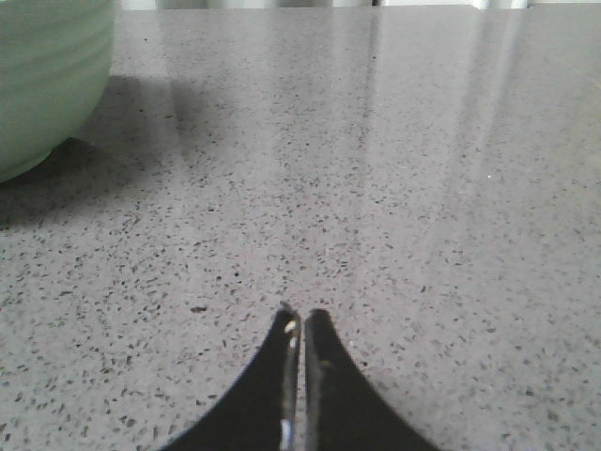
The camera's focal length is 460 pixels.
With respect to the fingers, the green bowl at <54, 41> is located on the left.
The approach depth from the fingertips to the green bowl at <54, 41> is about 115 millimeters.
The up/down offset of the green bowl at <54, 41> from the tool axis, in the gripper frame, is 71 millimeters up.
